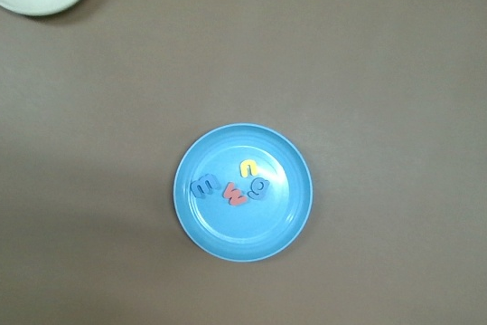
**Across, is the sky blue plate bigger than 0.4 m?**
nope

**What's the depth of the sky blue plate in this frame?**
0.517 m

